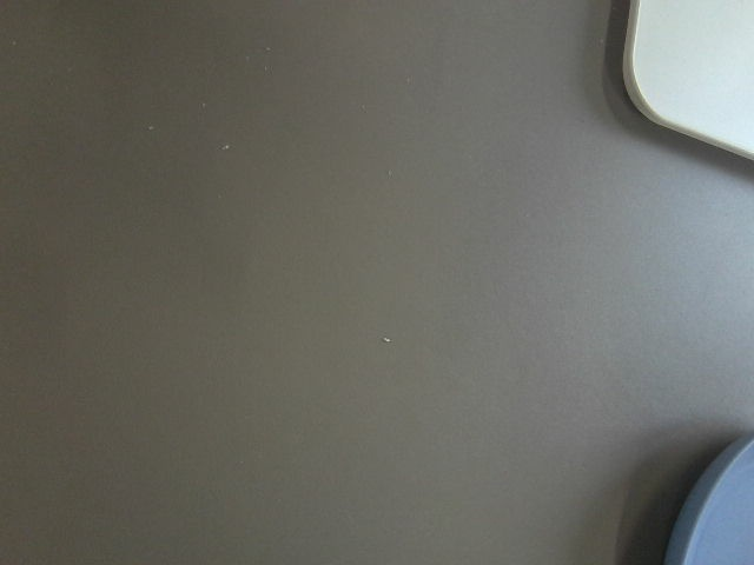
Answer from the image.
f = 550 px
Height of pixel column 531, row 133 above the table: 0cm
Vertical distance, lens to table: 26cm
